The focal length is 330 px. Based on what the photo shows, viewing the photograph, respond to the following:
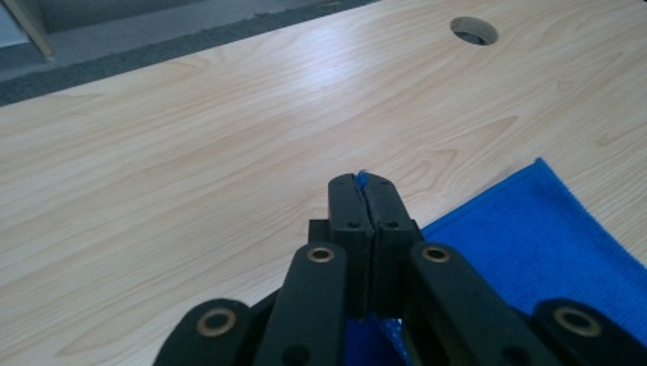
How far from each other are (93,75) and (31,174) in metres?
1.094

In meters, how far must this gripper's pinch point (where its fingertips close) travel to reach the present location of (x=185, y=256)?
0.114

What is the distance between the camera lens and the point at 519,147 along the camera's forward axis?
249 mm

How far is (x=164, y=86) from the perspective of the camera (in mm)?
252

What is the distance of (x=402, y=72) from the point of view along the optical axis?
0.935 feet

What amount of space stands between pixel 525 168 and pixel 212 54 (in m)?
0.259

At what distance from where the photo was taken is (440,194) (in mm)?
219

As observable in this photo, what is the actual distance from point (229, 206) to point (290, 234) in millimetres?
41

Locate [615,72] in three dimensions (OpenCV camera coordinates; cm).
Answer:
(27.8, -10.6, 31.3)

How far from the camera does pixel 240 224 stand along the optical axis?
19.4 cm

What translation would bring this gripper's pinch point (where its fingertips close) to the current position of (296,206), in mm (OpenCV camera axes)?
(-26, 7, 91)

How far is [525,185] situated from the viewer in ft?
0.734

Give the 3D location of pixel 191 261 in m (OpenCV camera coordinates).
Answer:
(-0.072, 0.043, 0.180)

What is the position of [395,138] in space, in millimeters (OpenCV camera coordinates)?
(52, -33, 242)

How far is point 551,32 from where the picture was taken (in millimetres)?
342

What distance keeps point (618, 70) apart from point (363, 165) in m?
0.286

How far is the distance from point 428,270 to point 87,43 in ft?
4.830

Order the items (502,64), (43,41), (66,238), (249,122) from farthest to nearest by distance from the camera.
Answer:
1. (43,41)
2. (502,64)
3. (249,122)
4. (66,238)

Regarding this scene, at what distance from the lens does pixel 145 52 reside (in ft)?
3.784

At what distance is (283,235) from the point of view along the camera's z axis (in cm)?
19.3

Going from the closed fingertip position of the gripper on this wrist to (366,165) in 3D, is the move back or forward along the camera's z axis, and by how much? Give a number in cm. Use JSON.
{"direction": "forward", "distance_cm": 11.3}

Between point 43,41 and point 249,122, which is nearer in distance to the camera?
point 249,122

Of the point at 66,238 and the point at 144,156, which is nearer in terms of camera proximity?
the point at 66,238

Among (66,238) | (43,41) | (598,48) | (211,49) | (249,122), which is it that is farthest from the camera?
(43,41)

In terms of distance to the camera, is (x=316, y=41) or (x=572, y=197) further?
(x=316, y=41)

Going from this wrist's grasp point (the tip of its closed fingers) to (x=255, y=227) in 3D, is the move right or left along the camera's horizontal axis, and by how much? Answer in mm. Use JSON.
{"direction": "left", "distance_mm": 50}

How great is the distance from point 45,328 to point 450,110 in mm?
287
